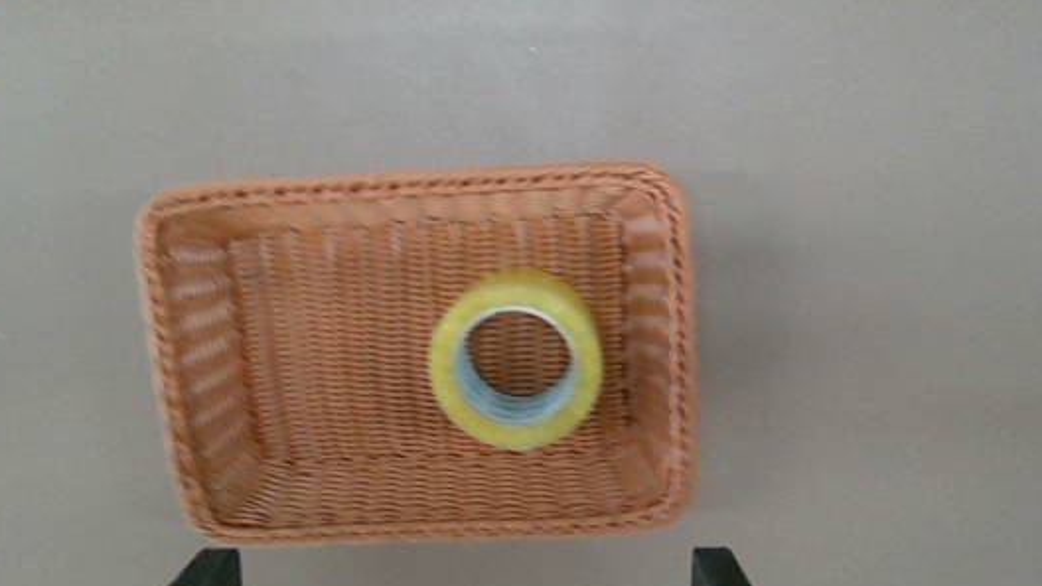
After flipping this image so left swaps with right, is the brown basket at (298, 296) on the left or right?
right
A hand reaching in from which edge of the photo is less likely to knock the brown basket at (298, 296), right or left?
right
